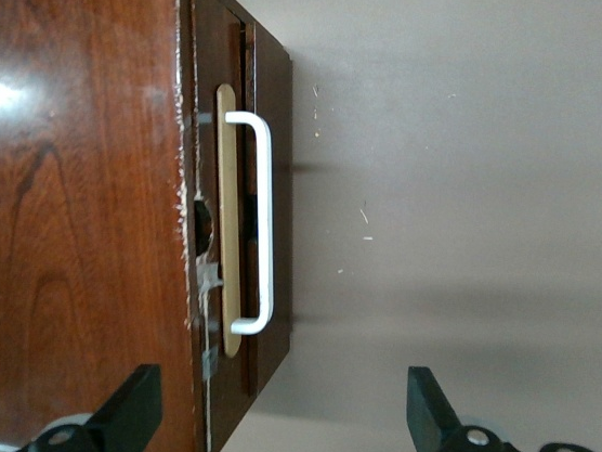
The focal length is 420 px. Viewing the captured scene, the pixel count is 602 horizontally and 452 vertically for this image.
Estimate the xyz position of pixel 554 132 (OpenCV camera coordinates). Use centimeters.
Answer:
(24.2, -8.9, 38.9)

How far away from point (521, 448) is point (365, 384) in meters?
0.173

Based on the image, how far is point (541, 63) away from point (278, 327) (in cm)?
36.1

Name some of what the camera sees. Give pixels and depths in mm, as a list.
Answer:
- white handle [265,223]: 306 mm

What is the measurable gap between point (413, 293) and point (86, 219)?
0.317 meters

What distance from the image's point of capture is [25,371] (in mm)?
314

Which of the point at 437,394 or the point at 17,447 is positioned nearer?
the point at 437,394

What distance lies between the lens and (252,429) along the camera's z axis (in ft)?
1.681

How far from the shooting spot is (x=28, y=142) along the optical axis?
0.287m

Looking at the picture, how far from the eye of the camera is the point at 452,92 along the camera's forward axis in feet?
1.338

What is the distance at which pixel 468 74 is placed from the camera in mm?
402

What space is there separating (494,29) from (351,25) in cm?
13.9

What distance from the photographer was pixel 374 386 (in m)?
0.468

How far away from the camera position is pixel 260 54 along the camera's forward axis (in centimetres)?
34.8

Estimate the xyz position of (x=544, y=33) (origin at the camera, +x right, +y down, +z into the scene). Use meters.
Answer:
(0.228, -0.181, 0.380)

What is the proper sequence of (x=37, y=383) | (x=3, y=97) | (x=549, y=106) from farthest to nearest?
(x=549, y=106), (x=37, y=383), (x=3, y=97)

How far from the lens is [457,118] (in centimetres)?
41.0

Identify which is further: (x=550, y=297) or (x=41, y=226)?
(x=550, y=297)
